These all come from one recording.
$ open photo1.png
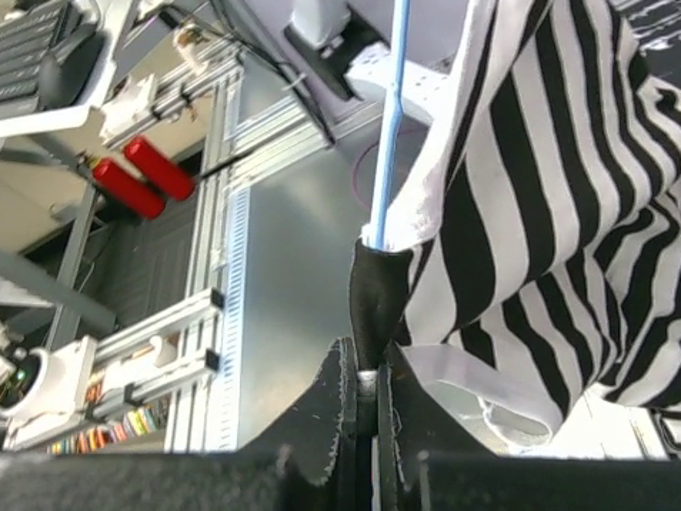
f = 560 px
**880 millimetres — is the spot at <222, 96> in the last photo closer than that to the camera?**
No.

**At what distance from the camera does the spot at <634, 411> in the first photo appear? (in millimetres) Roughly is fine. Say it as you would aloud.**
Four hundred seventy-four millimetres.

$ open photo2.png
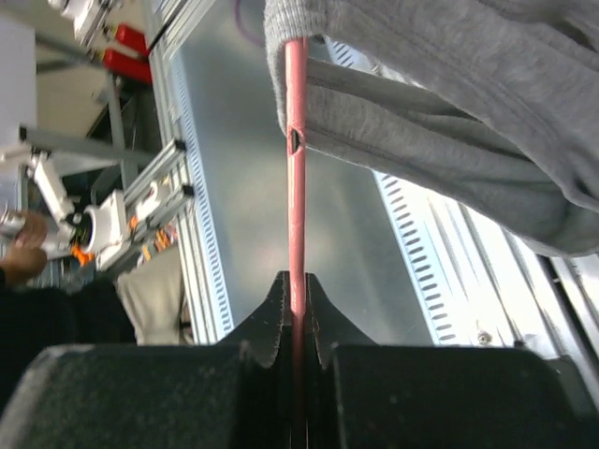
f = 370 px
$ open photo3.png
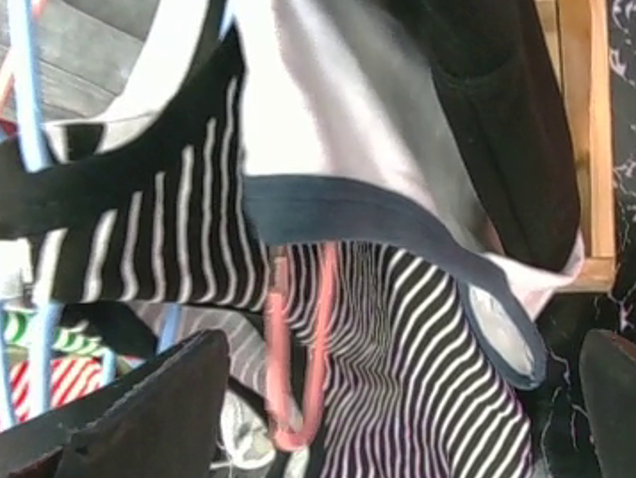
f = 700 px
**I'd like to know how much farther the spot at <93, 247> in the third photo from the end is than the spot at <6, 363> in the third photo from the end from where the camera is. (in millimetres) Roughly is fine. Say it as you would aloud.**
Two thousand two hundred two millimetres.

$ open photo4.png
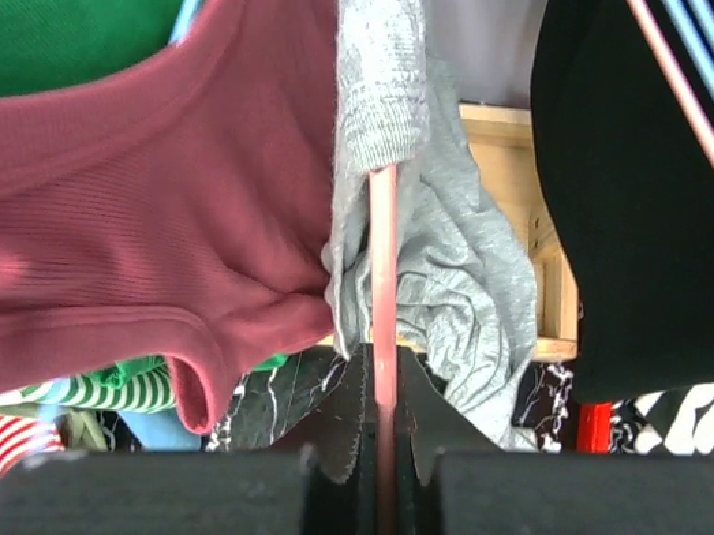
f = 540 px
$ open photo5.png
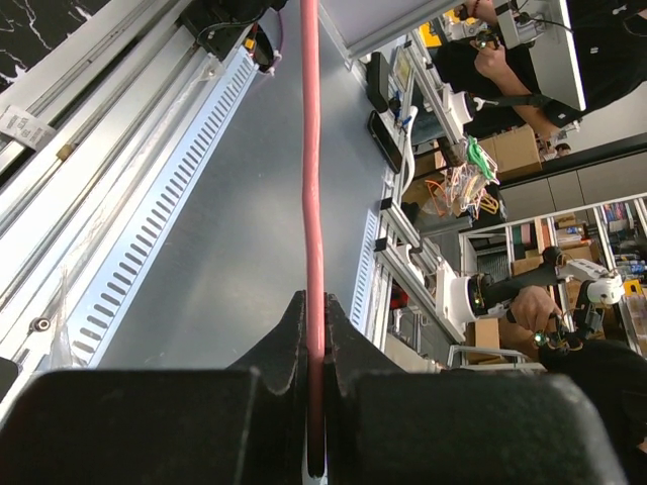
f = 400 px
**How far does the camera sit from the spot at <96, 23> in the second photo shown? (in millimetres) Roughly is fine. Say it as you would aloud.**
One thousand one hundred sixty millimetres.

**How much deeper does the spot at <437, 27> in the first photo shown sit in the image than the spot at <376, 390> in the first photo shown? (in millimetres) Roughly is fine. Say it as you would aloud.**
Seven hundred seventy-three millimetres.

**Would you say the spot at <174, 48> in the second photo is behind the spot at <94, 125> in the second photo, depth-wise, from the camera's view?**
No.

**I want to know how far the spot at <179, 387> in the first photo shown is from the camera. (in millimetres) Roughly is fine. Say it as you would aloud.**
Eight hundred nine millimetres.

